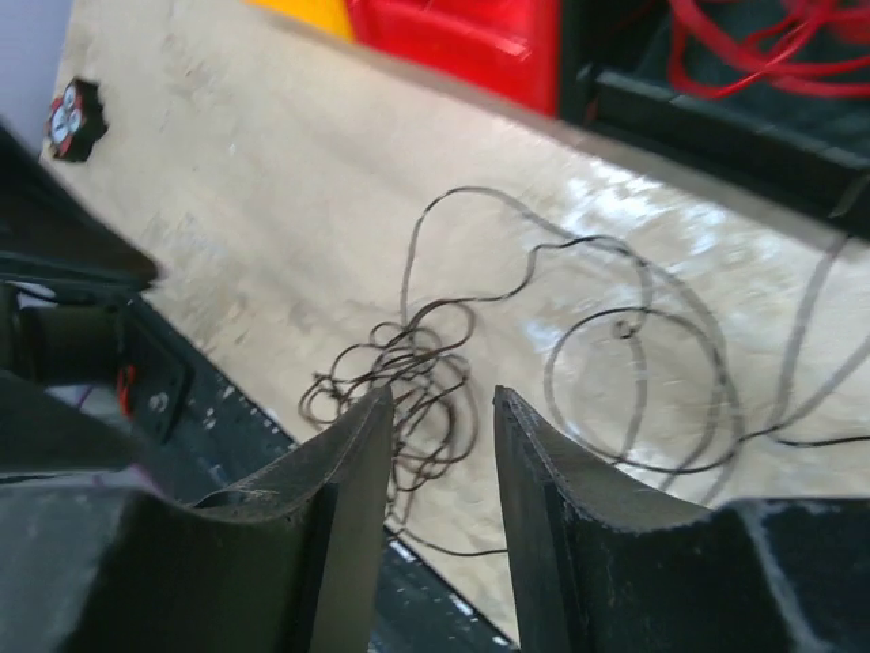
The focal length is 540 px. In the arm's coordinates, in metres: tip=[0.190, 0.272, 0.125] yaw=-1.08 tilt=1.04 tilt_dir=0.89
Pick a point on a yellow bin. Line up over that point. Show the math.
Yellow bin: pixel (336, 23)
Going straight down, the gripper lands at: (579, 382)
Gap right in the picture ≈ -0.109 m
Gap up in the picture ≈ 0.180 m
Picture right, in the arm's axes = (cos(yaw), sin(yaw)) = (cos(-1.08), sin(-1.08)) = (0.471, -0.882)
Picture up, in the arm's axes = (-sin(yaw), cos(yaw)) = (0.882, 0.471)
Move = gap right · picture right + gap up · picture up = -0.109 · (0.471, -0.882) + 0.180 · (0.882, 0.471) = (0.107, 0.181) m
Goal = tip + move = (0.190, 0.272) + (0.107, 0.181) = (0.297, 0.453) m
Distance to move = √(0.107² + 0.181²) = 0.210 m
Lined up to begin with (within 0.02 m)? 0.210 ≥ 0.02, so no
